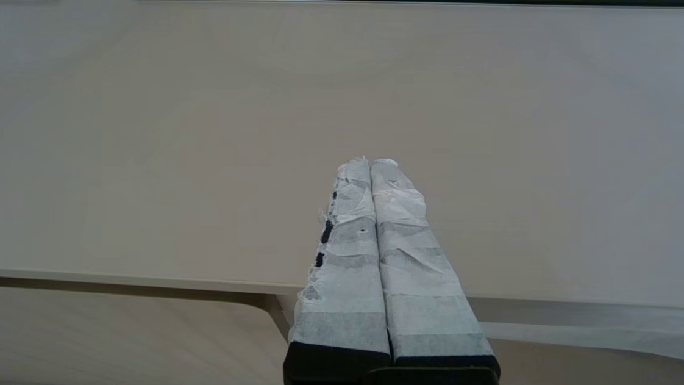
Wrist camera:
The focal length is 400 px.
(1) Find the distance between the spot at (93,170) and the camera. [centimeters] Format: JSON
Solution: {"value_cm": 28.1}
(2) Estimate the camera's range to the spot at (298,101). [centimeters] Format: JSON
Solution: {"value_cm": 31.2}
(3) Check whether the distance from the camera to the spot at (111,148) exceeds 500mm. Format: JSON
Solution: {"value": false}
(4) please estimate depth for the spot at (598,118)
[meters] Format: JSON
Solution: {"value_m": 0.297}
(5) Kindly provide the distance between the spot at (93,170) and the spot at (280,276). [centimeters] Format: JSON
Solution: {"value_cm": 16.3}
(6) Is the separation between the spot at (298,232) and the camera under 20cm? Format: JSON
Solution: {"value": false}
